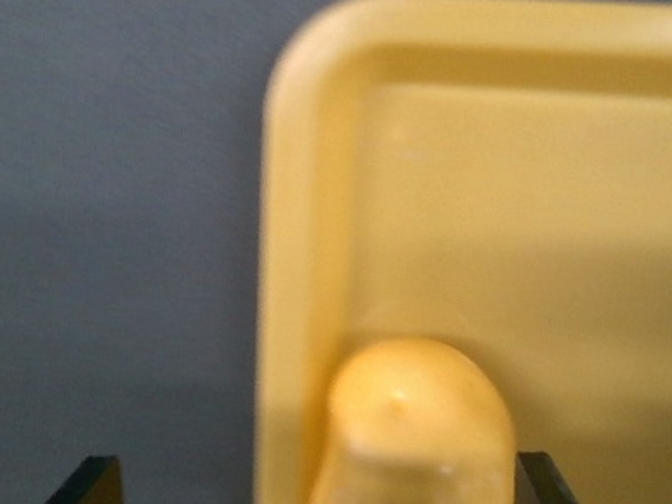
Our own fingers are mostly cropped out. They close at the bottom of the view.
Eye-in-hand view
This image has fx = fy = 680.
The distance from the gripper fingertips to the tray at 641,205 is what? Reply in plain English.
The gap between the jaw tips and the tray at 641,205 is about 14.0 cm.

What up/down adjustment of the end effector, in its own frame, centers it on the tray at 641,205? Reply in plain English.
The TCP, moving up or down in the end effector's frame to center on the tray at 641,205, needs to go 6.9 cm up.

